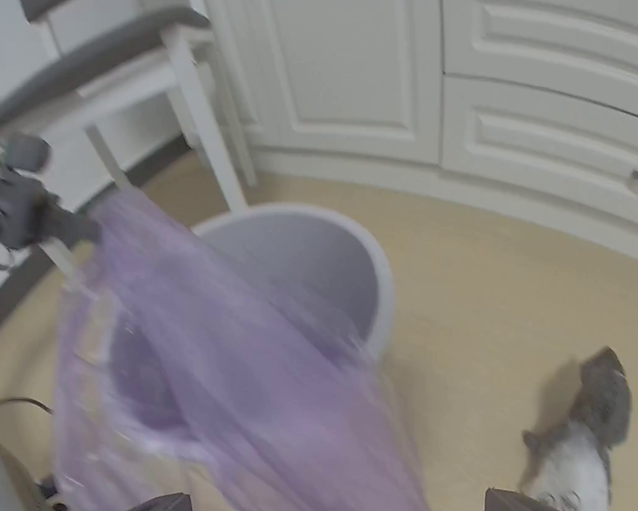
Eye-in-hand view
Q1. Let me check the distance from the surface at 619,458 to the surface at 327,110. Measure in centimeters. A rough figure will do.
A1. 79 cm

Q2. The surface at 527,209 and the surface at 564,457: which of them is farther from the lens?
A2. the surface at 527,209

Q3. What's the distance from my viewpoint to the surface at 306,121 (centimeters)? A rough figure will do.
A3. 75 cm

Q4. whats closer to the camera the surface at 323,99 or the surface at 527,427
A4. the surface at 527,427

Q5. Is the surface at 619,458 in excess of 10 cm from the lens?
A5. yes

